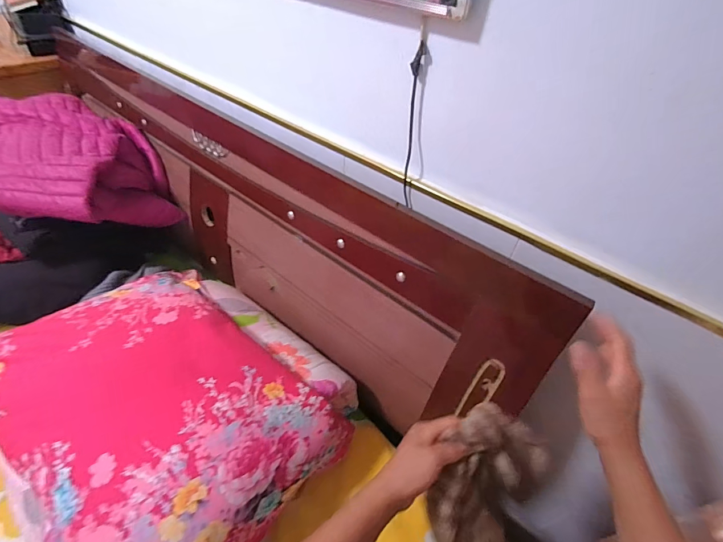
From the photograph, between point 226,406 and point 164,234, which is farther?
point 164,234

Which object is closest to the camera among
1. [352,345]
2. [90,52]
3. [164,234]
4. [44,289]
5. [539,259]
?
[539,259]

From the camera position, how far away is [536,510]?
3.304 feet

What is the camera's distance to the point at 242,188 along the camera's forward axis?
908mm

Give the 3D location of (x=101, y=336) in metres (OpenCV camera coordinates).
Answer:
(-0.477, 0.122, 0.682)

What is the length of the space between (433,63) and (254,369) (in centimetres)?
61.9

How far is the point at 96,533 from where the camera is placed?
51.9 centimetres

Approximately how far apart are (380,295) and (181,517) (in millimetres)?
479

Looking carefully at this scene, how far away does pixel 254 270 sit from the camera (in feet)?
3.296

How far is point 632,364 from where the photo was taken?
0.375 meters

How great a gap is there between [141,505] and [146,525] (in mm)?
29

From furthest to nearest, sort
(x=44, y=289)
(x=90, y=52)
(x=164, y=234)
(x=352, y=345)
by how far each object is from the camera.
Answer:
(x=90, y=52) > (x=164, y=234) > (x=44, y=289) > (x=352, y=345)

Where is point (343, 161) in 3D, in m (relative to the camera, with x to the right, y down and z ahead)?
(-0.037, -0.233, 0.787)

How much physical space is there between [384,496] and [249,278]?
0.788m

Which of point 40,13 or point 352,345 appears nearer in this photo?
point 352,345

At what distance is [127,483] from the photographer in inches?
21.26

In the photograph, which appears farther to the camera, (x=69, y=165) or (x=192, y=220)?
(x=192, y=220)

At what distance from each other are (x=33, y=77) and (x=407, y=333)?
1.555m

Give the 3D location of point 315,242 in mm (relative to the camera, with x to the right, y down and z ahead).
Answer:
(-100, -60, 804)

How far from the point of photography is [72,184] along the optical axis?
2.864 feet

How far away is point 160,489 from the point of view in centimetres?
54.0

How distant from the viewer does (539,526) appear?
1011 mm

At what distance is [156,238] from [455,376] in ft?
3.296
